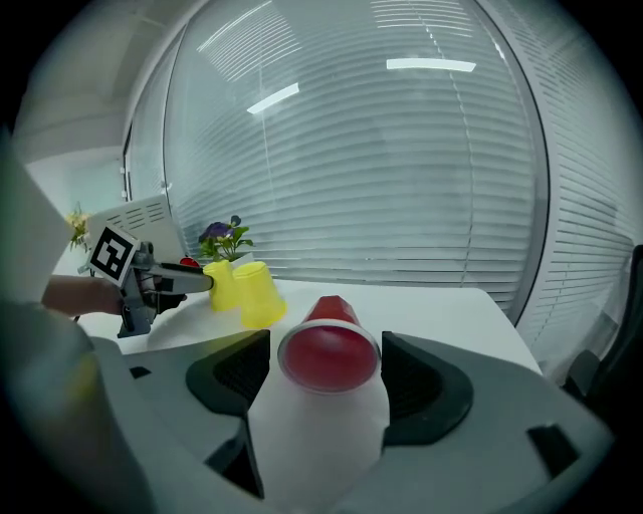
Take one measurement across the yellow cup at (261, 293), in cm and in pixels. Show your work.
Actual size: about 5.2 cm
Opposite edges: (239, 298), (277, 291)
Size in the image = sqrt((277 - 239)^2 + (298 - 291)^2) = 39 px
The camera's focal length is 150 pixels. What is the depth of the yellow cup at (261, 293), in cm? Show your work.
Depth = focal length * actual size / size in the image = 150 * 5.2 / 39 = 20.0 cm
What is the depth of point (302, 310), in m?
0.22
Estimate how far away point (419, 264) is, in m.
0.24
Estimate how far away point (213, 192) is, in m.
0.36
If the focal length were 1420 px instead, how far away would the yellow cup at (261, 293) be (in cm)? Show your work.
Depth = focal length * actual size / size in the image = 1420 * 5.2 / 39 = 189.3 cm
